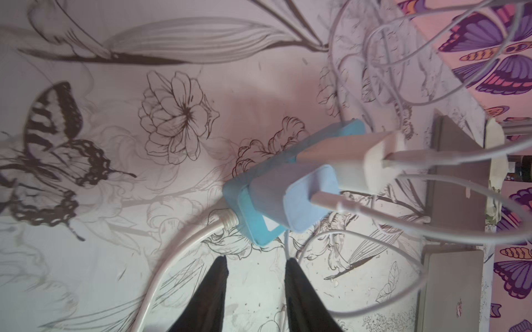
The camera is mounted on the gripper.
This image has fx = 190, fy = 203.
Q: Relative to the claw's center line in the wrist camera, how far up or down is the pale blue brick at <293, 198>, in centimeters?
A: Shift 2.7 cm up to line up.
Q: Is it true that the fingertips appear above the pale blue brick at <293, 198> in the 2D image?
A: No.
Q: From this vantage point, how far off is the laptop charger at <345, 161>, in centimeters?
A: About 11.5 cm from the camera.
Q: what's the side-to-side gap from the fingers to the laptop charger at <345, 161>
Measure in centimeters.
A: Around 5.4 cm to the right.
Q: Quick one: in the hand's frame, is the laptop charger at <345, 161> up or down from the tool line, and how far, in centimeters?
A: 3.7 cm up.
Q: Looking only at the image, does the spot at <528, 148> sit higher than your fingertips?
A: Yes.
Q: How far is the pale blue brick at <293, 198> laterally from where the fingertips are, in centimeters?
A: My estimate is 1.9 cm to the right.
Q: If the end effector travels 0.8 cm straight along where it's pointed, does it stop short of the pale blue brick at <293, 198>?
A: Yes.
